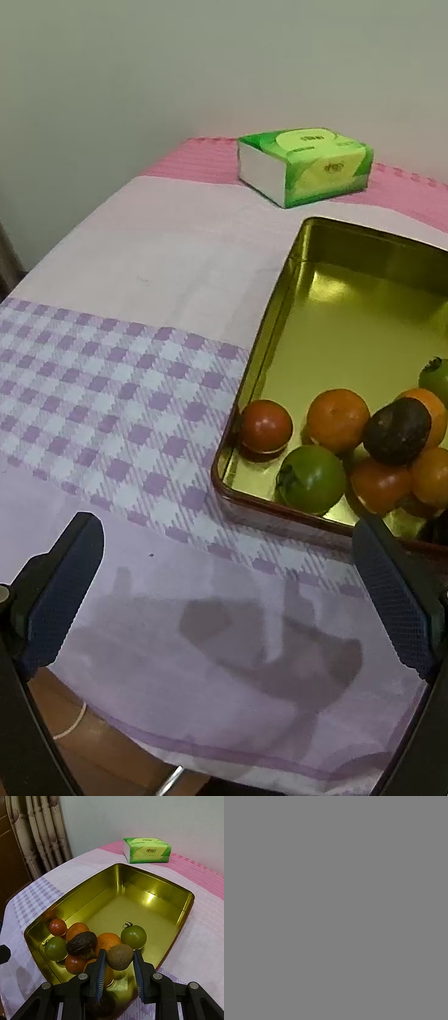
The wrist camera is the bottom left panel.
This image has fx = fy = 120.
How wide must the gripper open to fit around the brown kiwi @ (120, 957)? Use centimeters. It measures about 2.4 centimeters.
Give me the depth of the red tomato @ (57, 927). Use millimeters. 181 millimeters from the camera.
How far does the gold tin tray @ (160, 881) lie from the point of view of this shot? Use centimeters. 21.0 centimeters or so.
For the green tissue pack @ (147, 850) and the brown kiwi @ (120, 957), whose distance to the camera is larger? Probably the green tissue pack.
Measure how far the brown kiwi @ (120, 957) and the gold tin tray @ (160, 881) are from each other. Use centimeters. Looks like 16.5 centimeters.
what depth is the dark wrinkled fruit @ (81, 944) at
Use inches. Maybe 5.1 inches.
